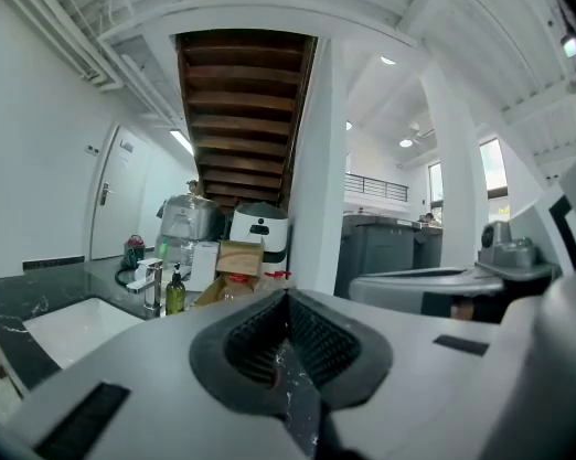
camera depth of the spot at (x=157, y=247) (meters): 1.39
estimated depth of the spot at (x=294, y=247) (meters): 1.54
farthest of the spot at (x=259, y=159) and the spot at (x=236, y=284): spot at (x=259, y=159)
lens-to-spot at (x=205, y=92) distance (meters): 1.31
the spot at (x=368, y=177)/the spot at (x=184, y=297) closer to camera: spot at (x=184, y=297)
